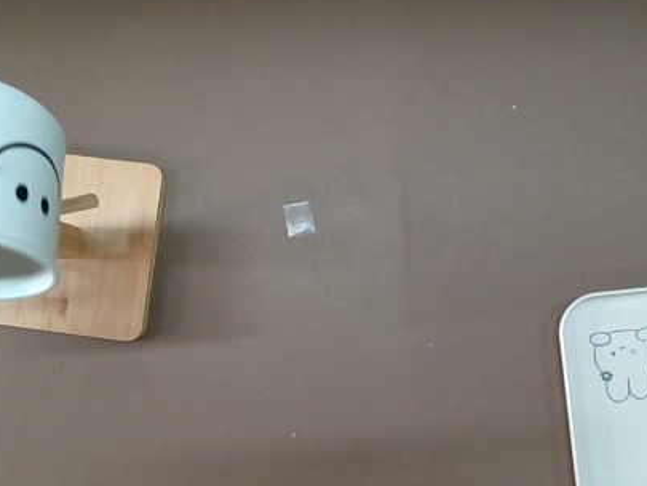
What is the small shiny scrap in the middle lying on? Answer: The scrap is lying on a plain brown surface.
Report the depth value at the rack at x=114, y=278. Answer: Approx. 556 millimetres
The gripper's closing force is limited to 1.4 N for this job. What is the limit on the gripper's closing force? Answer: The closing force is limited to 1.4 N.
For this image, determine the depth of the spot at x=497, y=151. Answer: Approx. 563 millimetres
Along the viewing direction, how far away is the spot at x=390, y=3? Answer: Approx. 586 millimetres
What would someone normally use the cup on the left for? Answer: Drinking beverages
How far into the scene is the small pale scrap at x=299, y=219, counting from the camera? Answer: Approx. 563 millimetres
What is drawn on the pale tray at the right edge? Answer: It has a simple line drawing of a cute cartoon animal.
